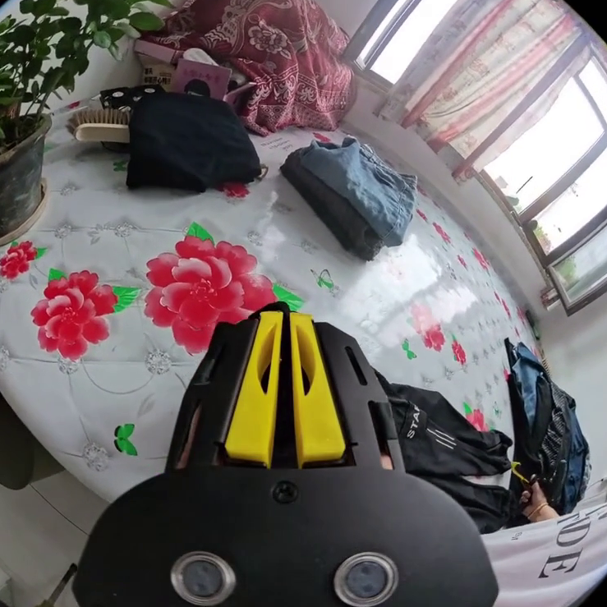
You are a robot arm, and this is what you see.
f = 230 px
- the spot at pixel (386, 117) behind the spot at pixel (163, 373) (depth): 39.3 in.
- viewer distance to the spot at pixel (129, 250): 12.0 in.
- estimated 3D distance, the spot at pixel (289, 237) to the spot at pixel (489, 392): 33.3 in.
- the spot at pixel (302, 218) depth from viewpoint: 21.6 in.
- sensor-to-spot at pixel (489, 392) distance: 25.0 in.
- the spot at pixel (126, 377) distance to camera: 8.9 in.
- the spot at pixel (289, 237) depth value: 19.2 in.
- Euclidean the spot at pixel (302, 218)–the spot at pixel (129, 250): 15.3 in.
